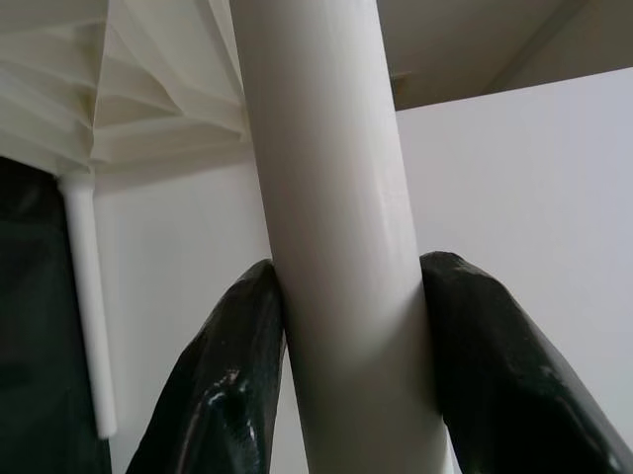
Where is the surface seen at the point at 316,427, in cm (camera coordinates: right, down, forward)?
(0.0, 4.2, 8.2)

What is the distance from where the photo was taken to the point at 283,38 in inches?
3.10

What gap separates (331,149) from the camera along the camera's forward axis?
0.252 feet

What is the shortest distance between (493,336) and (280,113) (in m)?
0.056

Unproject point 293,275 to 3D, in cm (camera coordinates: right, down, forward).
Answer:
(-0.5, 1.0, 8.1)

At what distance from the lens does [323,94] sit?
77 millimetres

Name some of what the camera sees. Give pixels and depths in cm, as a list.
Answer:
- white leg (336, 197): 7.7 cm

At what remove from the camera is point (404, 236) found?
0.081 meters

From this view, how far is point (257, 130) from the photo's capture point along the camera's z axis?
3.38 inches

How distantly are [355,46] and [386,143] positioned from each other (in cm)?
2.0

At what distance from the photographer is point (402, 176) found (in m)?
0.085

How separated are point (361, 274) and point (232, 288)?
28 millimetres

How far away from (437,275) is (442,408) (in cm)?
2.6

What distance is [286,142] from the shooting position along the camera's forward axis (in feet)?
0.261

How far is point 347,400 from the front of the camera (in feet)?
0.250
